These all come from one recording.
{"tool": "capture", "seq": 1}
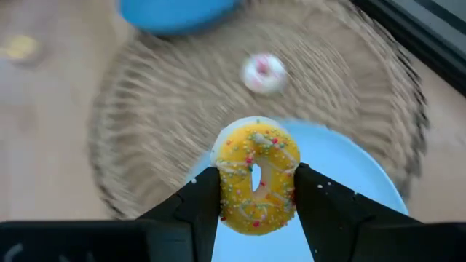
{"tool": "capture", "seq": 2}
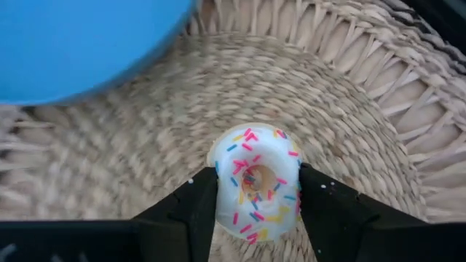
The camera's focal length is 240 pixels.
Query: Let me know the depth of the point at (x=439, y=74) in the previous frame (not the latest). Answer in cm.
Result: It's roughly 24.7 centimeters from the lens.
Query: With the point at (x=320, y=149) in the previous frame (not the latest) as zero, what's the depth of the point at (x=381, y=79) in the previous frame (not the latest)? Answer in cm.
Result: by 3.5 centimeters
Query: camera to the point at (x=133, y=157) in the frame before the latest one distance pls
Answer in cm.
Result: 25.9 centimeters from the camera.
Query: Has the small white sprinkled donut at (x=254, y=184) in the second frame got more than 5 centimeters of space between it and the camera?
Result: Yes.
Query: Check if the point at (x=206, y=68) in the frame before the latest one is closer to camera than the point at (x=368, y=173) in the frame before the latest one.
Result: No.
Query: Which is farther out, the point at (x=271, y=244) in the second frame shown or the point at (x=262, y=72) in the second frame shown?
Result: The point at (x=262, y=72) in the second frame shown is further.
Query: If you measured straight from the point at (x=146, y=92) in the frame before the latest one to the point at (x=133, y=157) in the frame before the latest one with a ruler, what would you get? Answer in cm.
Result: Roughly 8.4 centimeters.
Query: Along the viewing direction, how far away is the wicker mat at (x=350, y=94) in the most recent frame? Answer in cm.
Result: It's about 15.2 centimeters away.
